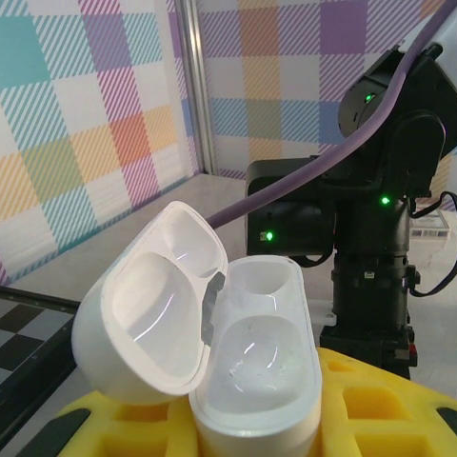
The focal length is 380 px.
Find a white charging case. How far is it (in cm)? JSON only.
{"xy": [257, 362], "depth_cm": 6.7}
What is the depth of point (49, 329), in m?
0.39
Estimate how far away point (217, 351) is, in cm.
6.6
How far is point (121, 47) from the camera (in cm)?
68.5
